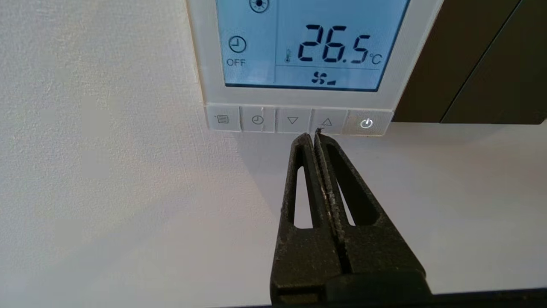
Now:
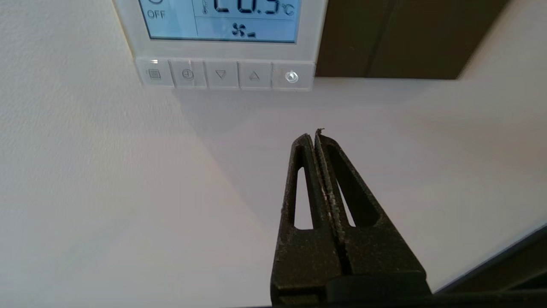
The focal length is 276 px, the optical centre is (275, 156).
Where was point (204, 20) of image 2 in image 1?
[284, 69]
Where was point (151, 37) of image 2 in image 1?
[226, 84]
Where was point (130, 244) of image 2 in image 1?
[165, 275]
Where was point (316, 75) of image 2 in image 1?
[391, 122]
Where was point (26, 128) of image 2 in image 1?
[79, 163]
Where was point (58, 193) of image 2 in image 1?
[101, 224]
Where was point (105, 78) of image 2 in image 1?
[165, 118]
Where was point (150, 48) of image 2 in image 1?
[223, 94]
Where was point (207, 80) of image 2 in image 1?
[276, 126]
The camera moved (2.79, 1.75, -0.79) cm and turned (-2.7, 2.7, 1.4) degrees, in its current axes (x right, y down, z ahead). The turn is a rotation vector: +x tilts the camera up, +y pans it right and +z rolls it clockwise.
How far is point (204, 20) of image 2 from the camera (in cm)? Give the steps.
Match in image 1: (284, 69)
Lens distortion: small
Corrected for the turn = (284, 69) rotated by (2.7, -2.7, -1.4) degrees = (269, 54)
Parallax in x = 269 - 204 = 65 px
Pixels from centre = 269 - 275 = -6 px
Depth = (focal length · move right - pixels from centre · move ahead) / parallax = (276 · 2.79 - (-6) · (-0.79)) / 65 = (770.04 - 4.74) / 65 = 765.3 / 65 = 11.8 cm
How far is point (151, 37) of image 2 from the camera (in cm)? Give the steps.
Match in image 1: (226, 84)
Lens distortion: small
Corrected for the turn = (226, 84) rotated by (2.7, -2.7, -1.4) degrees = (210, 71)
Parallax in x = 210 - 151 = 59 px
Pixels from centre = 210 - 275 = -65 px
Depth = (focal length · move right - pixels from centre · move ahead) / parallax = (276 · 2.79 - (-65) · (-0.79)) / 59 = (770.04 - 51.35) / 59 = 718.69 / 59 = 12.2 cm
